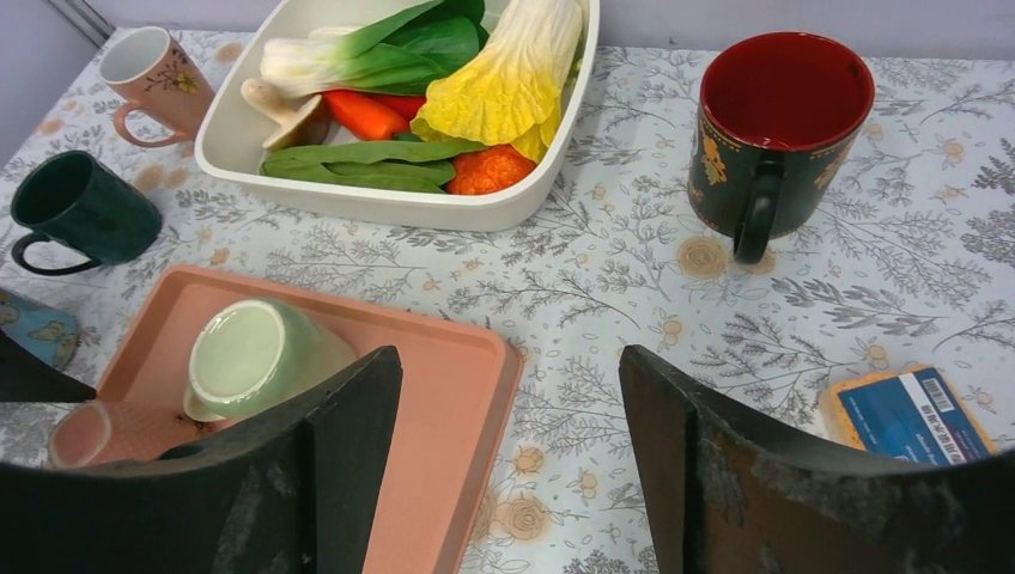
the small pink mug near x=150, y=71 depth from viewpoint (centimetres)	50.6
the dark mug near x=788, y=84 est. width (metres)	0.101
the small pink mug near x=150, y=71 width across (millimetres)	97
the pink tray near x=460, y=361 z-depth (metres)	0.402
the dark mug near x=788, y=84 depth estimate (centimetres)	37.4
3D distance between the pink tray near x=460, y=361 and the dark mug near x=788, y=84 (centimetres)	31.8
